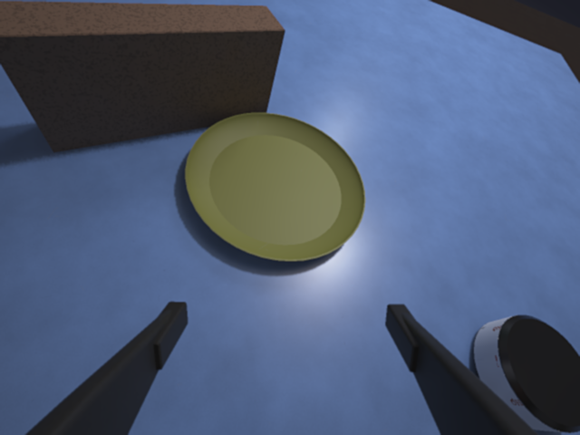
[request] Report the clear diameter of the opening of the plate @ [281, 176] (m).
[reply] 0.18 m
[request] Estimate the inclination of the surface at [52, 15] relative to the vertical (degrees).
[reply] 90 degrees
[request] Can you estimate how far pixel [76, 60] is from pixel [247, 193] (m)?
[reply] 0.16 m
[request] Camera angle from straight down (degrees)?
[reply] 34 degrees
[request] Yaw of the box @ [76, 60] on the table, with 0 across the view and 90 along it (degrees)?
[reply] 29 degrees
